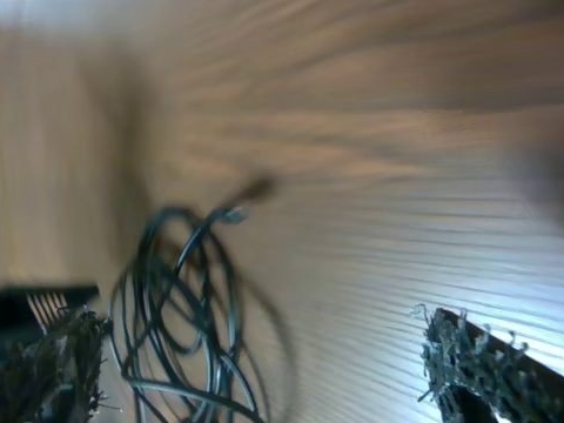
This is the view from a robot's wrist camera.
### Please report the distance between the lens and the spot at pixel (37, 237). I need it in inches.
26.1 in.

### Please report the distance between the lens and the spot at pixel (484, 229). I need it in inches.
5.3 in.

### Please report the distance between the lens and the spot at pixel (430, 263). I need it in inches.
5.8 in.

### Please report the distance between the lens and the spot at pixel (34, 185). I need it in inches.
24.9 in.

### Please report the distance between the lens and the spot at pixel (255, 287). I need it in inches.
8.9 in.

### Please report the distance between the lens and the spot at pixel (288, 202). I need it in inches.
7.8 in.

### From where this photo was taken, how far away is the spot at pixel (338, 40)? I need it in inches.
6.5 in.

